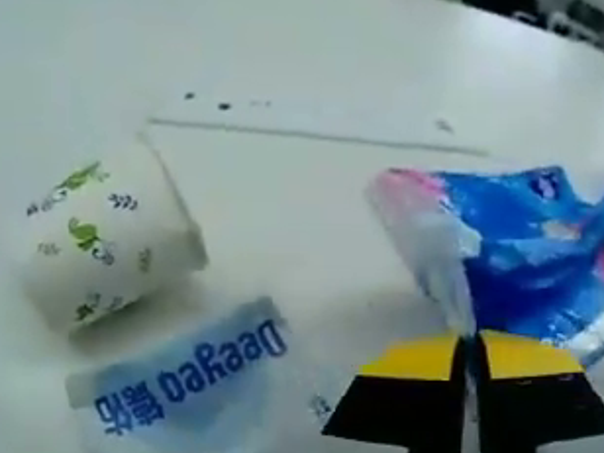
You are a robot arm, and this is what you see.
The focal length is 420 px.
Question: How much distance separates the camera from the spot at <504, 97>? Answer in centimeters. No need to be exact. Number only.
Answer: 45

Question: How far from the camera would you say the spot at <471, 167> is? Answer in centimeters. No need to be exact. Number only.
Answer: 32

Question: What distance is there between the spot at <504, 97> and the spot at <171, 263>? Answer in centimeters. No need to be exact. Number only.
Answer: 45

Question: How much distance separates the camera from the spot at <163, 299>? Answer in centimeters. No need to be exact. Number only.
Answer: 20

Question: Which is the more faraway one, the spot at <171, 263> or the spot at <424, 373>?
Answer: spot at <171, 263>

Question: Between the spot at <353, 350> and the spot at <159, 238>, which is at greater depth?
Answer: spot at <353, 350>

